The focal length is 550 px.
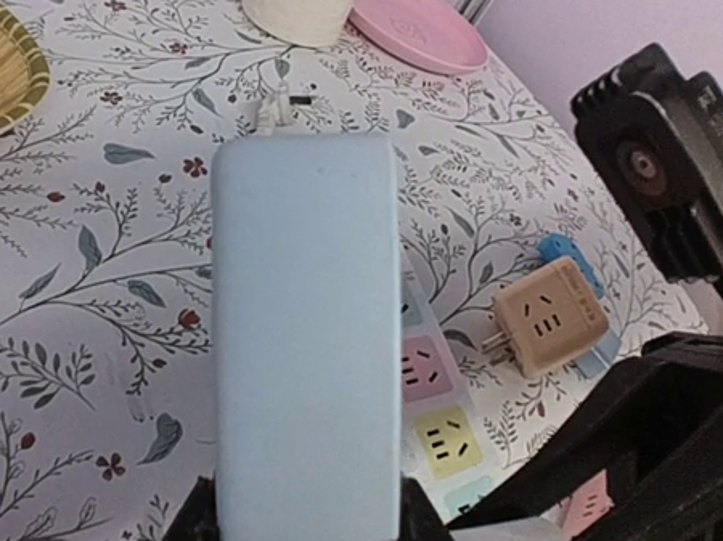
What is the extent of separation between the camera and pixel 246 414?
72mm

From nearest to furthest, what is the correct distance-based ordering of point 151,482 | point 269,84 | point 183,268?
point 151,482
point 183,268
point 269,84

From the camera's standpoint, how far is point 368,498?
7.4 centimetres

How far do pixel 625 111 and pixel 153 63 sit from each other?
0.360 m

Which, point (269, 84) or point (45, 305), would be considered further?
point (269, 84)

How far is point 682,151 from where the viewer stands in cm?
9.9

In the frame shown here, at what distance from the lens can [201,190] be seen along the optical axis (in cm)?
32.5

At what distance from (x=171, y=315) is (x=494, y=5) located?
27.43 inches

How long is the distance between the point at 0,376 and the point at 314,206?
0.212m

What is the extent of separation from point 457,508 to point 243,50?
38.1cm

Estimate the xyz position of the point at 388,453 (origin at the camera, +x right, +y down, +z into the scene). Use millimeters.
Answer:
(4, 26, 75)

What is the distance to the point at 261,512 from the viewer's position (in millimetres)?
72

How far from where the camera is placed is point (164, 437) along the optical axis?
0.763ft

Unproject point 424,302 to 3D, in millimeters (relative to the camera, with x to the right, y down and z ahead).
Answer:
(37, 19, 314)

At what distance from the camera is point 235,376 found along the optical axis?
7.3 centimetres

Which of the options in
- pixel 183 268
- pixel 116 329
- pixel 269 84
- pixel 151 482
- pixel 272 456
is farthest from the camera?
pixel 269 84

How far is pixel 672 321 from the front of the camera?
0.512 meters

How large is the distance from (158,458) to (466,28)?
1.978 ft

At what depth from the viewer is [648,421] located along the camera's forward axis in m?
0.132

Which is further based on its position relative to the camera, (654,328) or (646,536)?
(654,328)

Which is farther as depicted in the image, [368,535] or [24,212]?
[24,212]

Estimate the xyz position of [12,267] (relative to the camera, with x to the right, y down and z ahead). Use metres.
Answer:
(-0.175, 0.001, 0.236)

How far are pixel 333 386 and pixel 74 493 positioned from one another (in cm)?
18.9
